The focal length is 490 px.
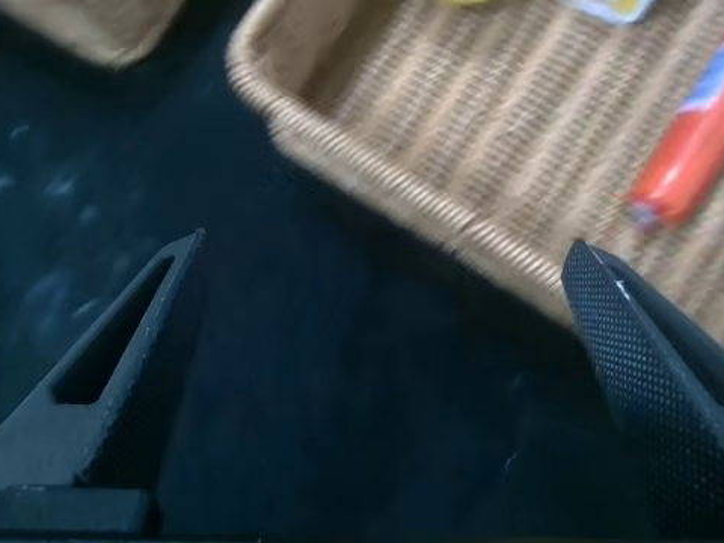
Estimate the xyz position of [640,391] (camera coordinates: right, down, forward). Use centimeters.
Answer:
(5.2, 2.3, 9.2)

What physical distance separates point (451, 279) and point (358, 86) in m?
0.120

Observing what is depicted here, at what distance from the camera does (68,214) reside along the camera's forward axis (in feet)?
0.963

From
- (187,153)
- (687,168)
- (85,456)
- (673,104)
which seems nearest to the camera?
(85,456)

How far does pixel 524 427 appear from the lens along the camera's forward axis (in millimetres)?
247

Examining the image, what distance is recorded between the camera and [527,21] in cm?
27.0

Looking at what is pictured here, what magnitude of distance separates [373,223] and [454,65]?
9.8 centimetres

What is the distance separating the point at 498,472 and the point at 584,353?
7.4cm

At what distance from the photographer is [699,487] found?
75mm

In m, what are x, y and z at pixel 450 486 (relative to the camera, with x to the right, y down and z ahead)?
(0.045, 0.109, 0.247)

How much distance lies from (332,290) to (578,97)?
0.545 ft

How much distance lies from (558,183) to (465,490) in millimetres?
164

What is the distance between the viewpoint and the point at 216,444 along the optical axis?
0.264 meters

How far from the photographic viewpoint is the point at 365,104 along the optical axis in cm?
27.5

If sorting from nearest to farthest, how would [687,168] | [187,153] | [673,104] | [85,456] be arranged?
[85,456] < [687,168] < [673,104] < [187,153]

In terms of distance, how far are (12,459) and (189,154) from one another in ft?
0.811

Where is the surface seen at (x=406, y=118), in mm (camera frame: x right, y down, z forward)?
(24, -84, 271)

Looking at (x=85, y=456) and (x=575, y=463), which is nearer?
(x=85, y=456)

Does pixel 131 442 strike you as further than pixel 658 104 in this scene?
No

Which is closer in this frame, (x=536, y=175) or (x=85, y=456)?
(x=85, y=456)

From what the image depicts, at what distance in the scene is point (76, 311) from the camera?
0.284m

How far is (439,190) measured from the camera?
262mm

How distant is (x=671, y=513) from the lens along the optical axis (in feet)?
0.267
